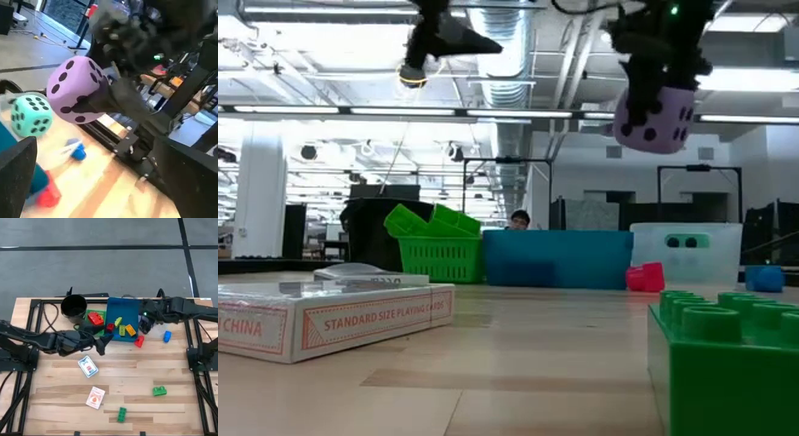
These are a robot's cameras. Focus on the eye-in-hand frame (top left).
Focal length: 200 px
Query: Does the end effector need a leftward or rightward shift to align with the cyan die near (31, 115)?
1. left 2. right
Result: 1. left
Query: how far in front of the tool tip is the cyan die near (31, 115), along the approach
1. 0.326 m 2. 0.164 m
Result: 1. 0.326 m
